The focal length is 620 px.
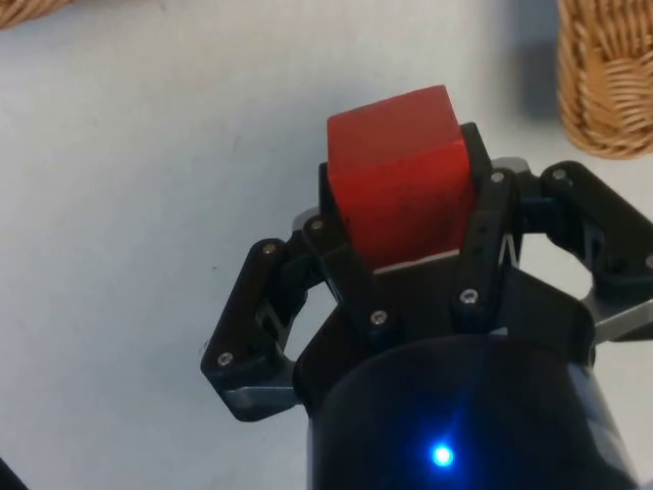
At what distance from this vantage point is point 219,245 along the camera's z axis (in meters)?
0.43

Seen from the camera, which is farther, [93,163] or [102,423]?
[102,423]

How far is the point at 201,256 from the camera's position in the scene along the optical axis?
17.04 inches

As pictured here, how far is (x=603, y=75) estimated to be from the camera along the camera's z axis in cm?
33.3

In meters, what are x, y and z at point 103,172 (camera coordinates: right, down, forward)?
(-0.141, -0.053, 0.393)

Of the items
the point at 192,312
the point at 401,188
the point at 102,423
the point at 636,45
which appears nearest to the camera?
the point at 401,188

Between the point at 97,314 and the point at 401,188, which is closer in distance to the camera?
the point at 401,188

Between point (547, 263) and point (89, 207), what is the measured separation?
31.3cm

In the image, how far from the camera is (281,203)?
1.334 feet

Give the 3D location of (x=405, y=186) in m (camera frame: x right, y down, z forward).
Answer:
(0.023, -0.021, 0.184)

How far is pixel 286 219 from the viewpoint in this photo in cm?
41.4

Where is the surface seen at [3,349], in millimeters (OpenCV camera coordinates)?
(-252, 73, 487)

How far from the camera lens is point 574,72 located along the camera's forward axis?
0.29 metres

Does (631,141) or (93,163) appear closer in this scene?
(631,141)

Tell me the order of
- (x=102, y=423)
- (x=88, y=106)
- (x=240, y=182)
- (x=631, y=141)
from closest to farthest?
1. (x=631, y=141)
2. (x=88, y=106)
3. (x=240, y=182)
4. (x=102, y=423)

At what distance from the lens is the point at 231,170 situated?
392mm

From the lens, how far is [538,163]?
15.35 inches

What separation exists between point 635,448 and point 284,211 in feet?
1.32

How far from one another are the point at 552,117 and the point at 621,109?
0.05m

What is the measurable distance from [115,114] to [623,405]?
461 mm

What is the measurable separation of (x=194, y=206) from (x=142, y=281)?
78 mm

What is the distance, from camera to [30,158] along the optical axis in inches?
15.25

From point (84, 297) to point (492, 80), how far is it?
12.49 inches
